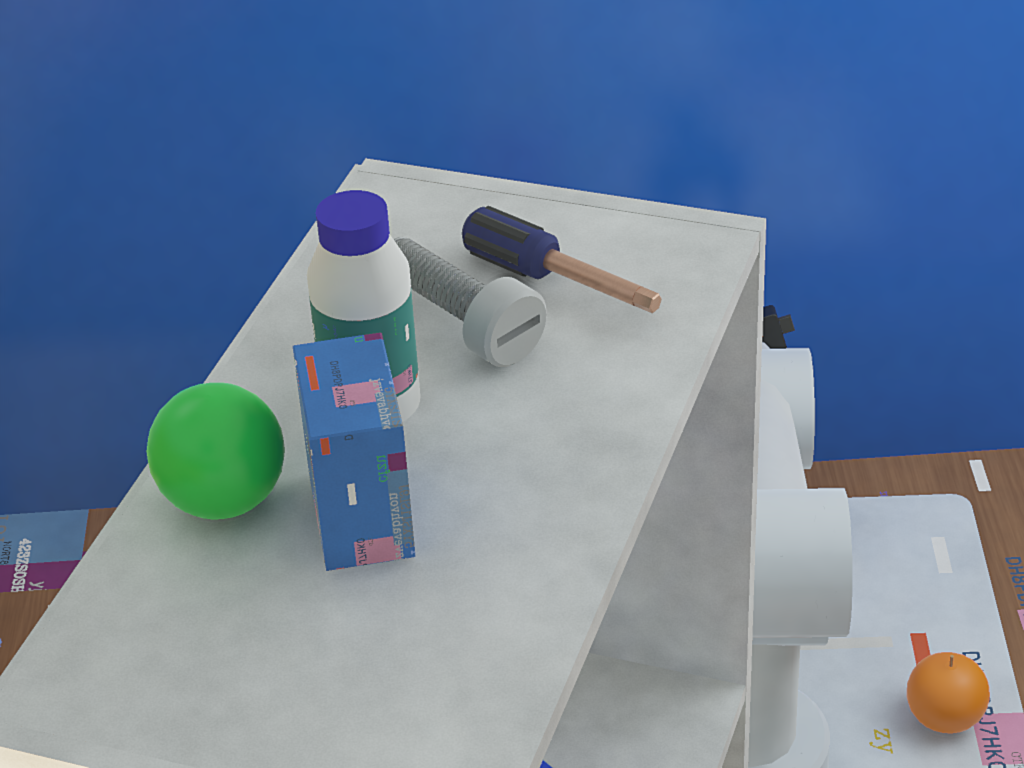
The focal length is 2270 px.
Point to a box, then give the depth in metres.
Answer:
[355,451], 0.885 metres

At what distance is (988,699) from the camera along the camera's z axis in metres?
1.671

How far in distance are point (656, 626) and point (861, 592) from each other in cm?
56.1

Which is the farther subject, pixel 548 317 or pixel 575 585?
pixel 548 317

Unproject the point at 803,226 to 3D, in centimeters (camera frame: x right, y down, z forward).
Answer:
(25.2, -13.6, 195.6)

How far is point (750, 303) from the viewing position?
112.4 centimetres

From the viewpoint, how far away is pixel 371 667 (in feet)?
2.882

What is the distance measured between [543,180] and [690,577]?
72.0 cm

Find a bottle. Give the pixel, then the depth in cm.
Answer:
(364, 285), 94.5 cm

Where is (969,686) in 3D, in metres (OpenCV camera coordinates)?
(0.334, 0.221, 1.657)

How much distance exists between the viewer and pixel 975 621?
1.780m

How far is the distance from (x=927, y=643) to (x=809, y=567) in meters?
0.437

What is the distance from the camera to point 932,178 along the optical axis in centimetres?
193.2

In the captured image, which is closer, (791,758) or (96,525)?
(791,758)

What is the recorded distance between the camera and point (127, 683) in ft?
2.878

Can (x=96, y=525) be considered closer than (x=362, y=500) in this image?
No

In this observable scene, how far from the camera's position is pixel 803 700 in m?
1.674

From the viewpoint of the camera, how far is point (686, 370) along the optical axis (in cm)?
101.5

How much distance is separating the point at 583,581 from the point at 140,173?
3.497 feet
